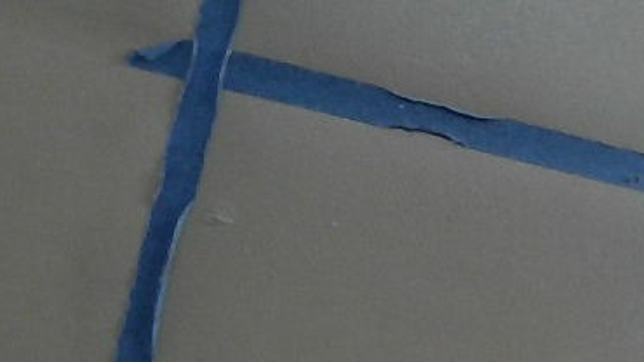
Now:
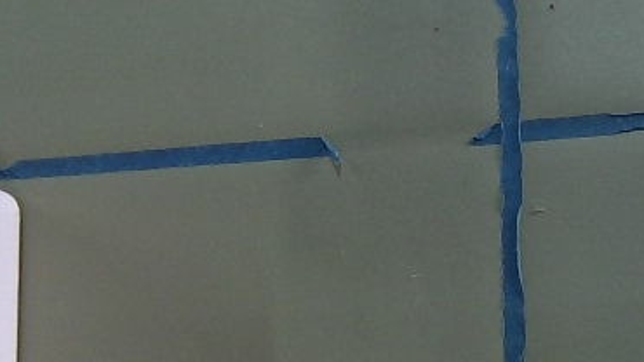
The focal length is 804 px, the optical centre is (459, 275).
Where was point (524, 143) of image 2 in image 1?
[226, 93]
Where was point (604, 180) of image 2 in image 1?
[349, 201]
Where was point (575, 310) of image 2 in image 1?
out of view
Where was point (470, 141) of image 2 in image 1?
[129, 57]
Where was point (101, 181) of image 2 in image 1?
out of view
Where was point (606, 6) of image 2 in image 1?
out of view
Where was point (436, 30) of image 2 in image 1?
out of view
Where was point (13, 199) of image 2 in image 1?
out of view
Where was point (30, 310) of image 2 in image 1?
out of view
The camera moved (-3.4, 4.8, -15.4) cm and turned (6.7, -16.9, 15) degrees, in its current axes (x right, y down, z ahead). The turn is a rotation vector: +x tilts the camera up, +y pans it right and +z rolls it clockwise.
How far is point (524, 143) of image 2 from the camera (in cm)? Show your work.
Same point in image 1: (226, 93)
Lens distortion: small
Without the rotation = (226, 93) rotated by (-6.7, 16.9, -15) degrees = (444, 227)
Shift in y = 227 - 143 = 84 px
Pixels from centre = 227 - 275 = -48 px
Depth = (focal length * move down - pixels from centre * move ahead) / shift = (804 * 4.8 - (-48) * (-15.4)) / 84 = (3859.2 - 739.2) / 84 = 3120 / 84 = 37.1 cm
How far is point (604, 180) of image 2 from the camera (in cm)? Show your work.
Same point in image 1: (349, 201)
Lens distortion: small
Without the rotation = (349, 201) rotated by (-6.7, 16.9, -15) degrees = (582, 295)
Shift in y = 295 - 180 = 115 px
Pixels from centre = 295 - 275 = 20 px
Depth = (focal length * move down - pixels from centre * move ahead) / shift = (804 * 4.8 - 20 * (-15.4)) / 115 = (3859.2 - (-308)) / 115 = 4167.2 / 115 = 36.2 cm
